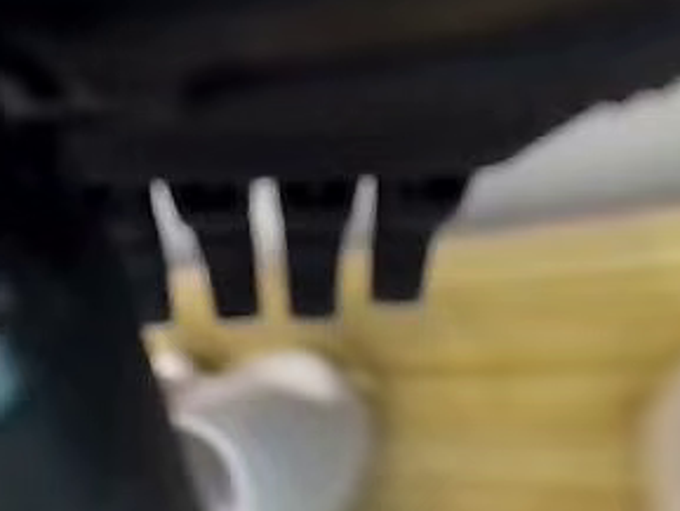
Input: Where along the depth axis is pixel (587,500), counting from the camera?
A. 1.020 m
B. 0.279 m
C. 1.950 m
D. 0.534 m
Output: B.
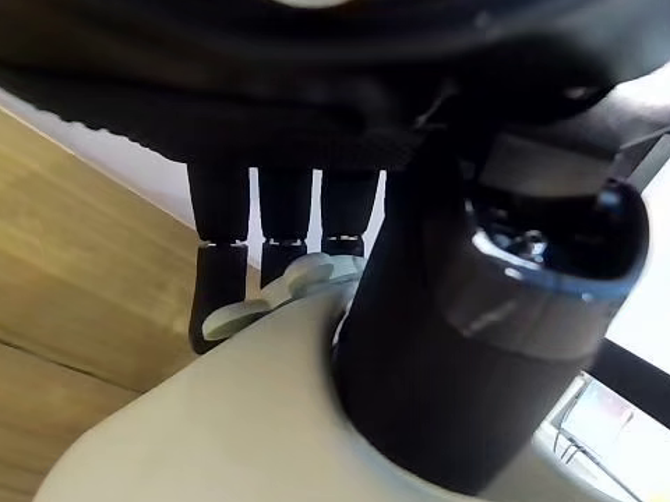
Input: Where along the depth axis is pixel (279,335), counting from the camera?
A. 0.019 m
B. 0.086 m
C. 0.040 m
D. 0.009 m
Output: B.
